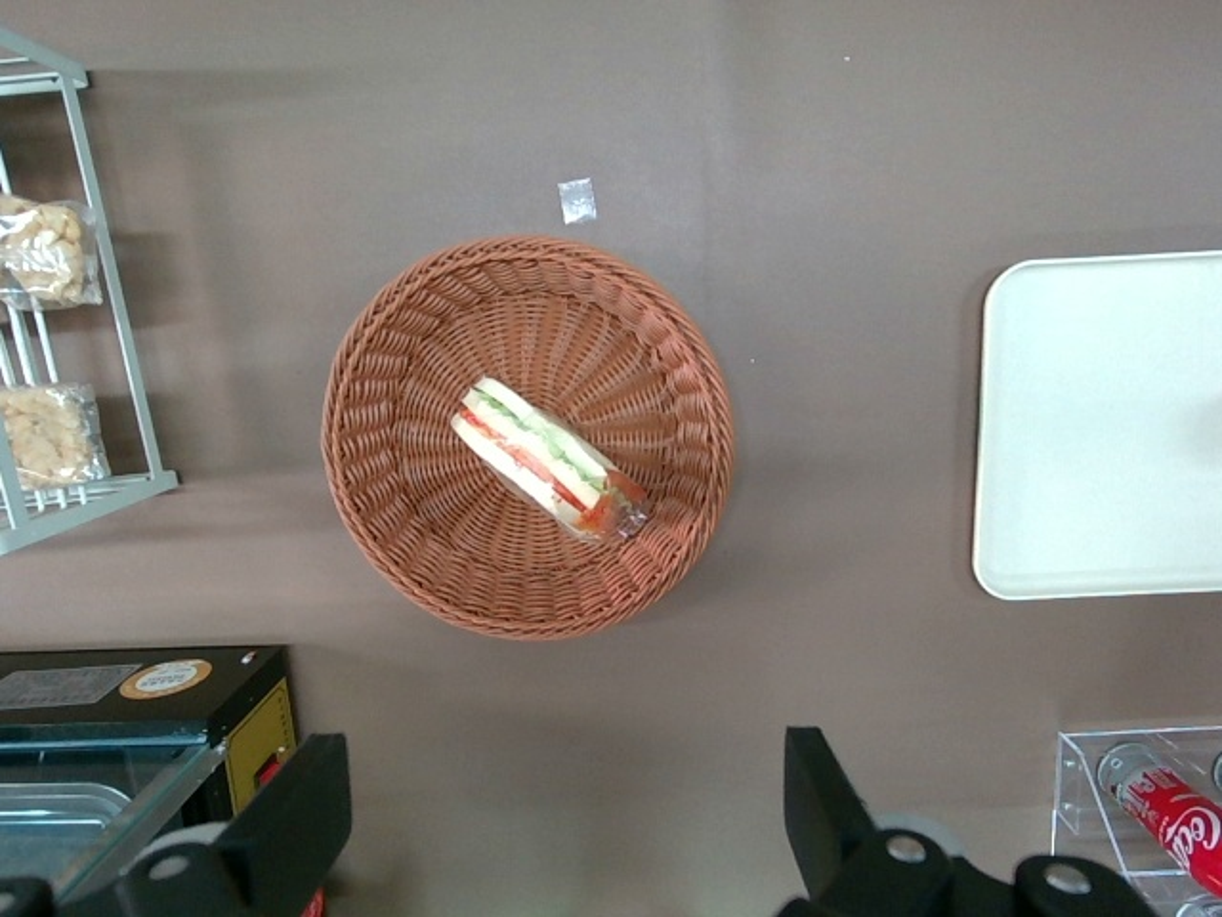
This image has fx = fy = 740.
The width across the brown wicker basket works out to 294 millimetres.
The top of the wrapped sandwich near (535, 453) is 121 millimetres above the work surface.
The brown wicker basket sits 558 millimetres from the camera.
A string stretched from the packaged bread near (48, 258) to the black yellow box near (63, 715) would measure 323 millimetres.
